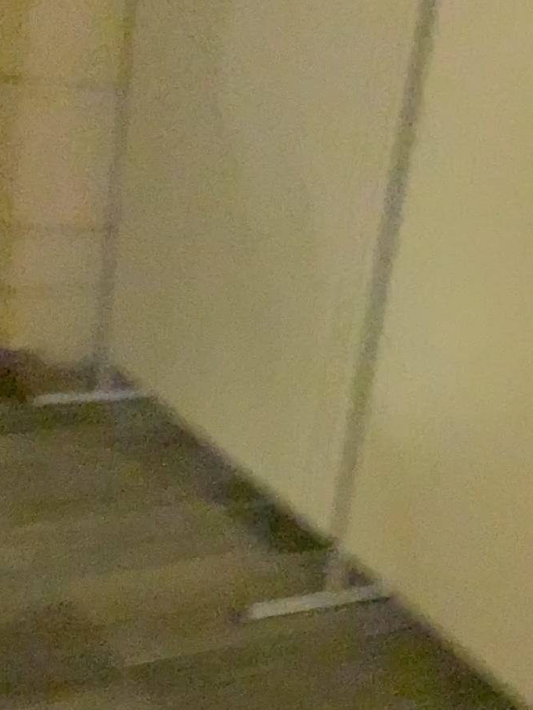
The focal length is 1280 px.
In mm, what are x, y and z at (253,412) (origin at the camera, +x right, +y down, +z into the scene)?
(-29, 132, 2928)

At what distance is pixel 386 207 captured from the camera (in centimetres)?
245

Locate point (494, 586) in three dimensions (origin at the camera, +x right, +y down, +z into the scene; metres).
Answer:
(0.40, 0.40, 2.19)

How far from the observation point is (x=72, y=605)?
2518mm

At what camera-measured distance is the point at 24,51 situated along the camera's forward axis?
3584mm

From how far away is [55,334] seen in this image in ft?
12.7

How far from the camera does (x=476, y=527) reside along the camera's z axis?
2.23m

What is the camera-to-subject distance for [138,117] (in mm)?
3382

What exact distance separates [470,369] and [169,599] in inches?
31.9

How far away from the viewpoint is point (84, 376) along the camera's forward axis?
3.76 metres

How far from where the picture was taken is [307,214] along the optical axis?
268cm

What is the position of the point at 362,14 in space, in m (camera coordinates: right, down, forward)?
(0.19, -0.66, 2.49)

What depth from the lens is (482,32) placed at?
7.16ft
